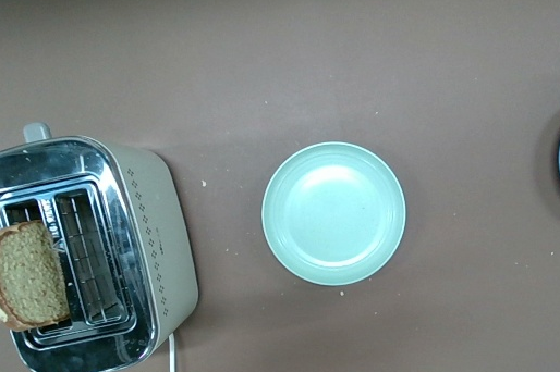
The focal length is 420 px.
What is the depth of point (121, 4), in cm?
57.9
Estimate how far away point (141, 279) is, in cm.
43.4
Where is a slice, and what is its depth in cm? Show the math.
Position in the image: (19, 267)
Opposite edges: (8, 228), (33, 326)
Apparent size = sqrt((33 - 8)^2 + (326 - 228)^2) = 101 px
Physical size ≈ 9.8 cm
Depth = focal length * physical size / apparent size = 420 * 9.8 / 101 = 40.8 cm
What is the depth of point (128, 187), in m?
0.44
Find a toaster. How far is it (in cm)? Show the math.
Position in the image: (106, 200)
Opposite edges: (56, 137), (123, 368)
Apparent size = sqrt((123 - 56)^2 + (368 - 137)^2) = 241 px
Physical size ≈ 24.6 cm
Depth = focal length * physical size / apparent size = 420 * 24.6 / 241 = 42.9 cm
